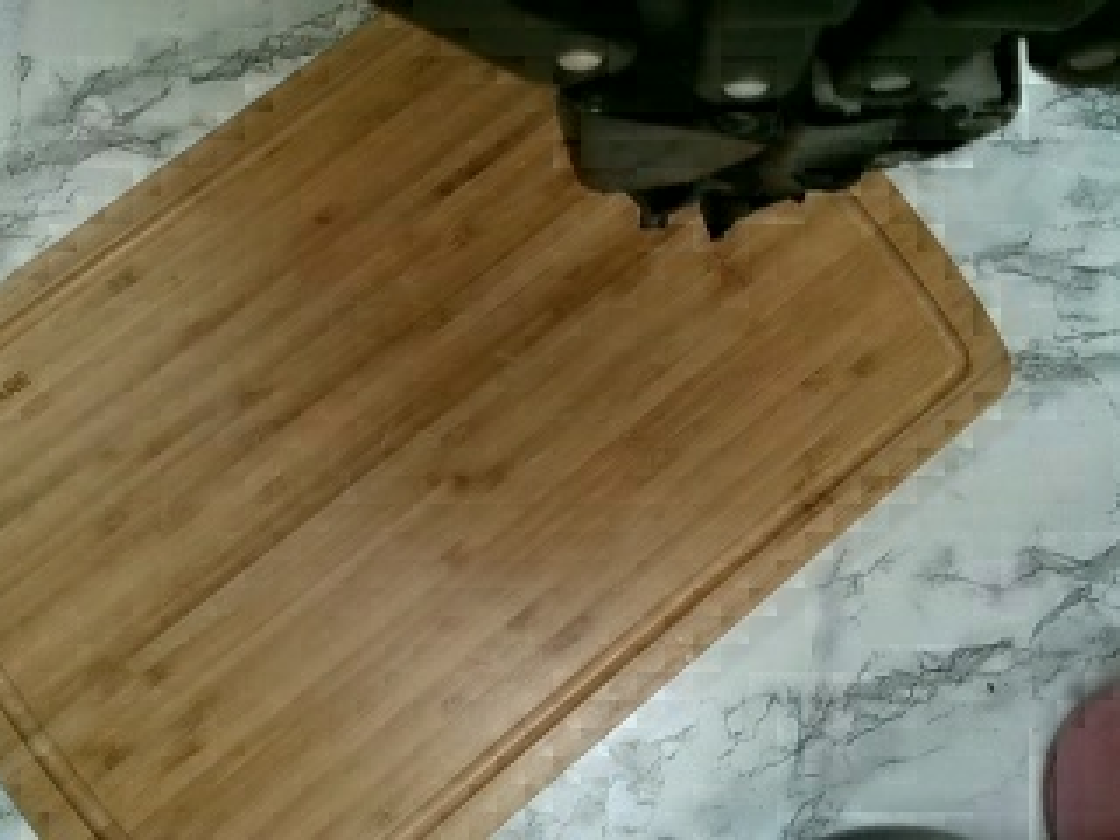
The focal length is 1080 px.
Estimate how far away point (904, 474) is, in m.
0.427
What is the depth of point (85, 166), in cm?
47.9
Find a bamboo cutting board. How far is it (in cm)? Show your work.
Location: (425, 456)
Edges: (200, 142), (619, 720)
Span in the image = sqrt((619 - 200)^2 + (720 - 142)^2) = 714 px
True span ≈ 29.5 cm
Distance from the camera = focal length * true span / span in the image = 1080 * 29.5 / 714 = 44.6 cm
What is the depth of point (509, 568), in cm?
42.1
